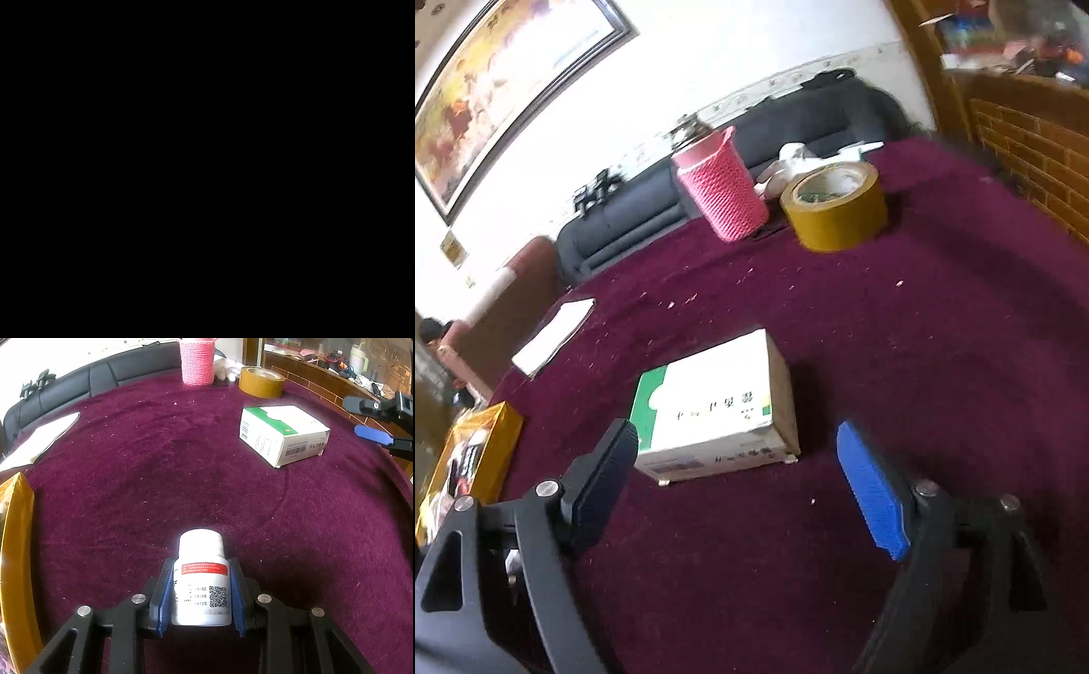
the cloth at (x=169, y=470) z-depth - 0.19m.
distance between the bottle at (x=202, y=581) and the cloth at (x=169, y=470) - 0.13m.
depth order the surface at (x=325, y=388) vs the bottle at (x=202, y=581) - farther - The surface at (x=325, y=388).
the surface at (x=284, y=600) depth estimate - 0.11m.
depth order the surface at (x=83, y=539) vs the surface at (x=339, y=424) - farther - The surface at (x=339, y=424).
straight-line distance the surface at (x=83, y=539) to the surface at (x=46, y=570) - 0.05m.
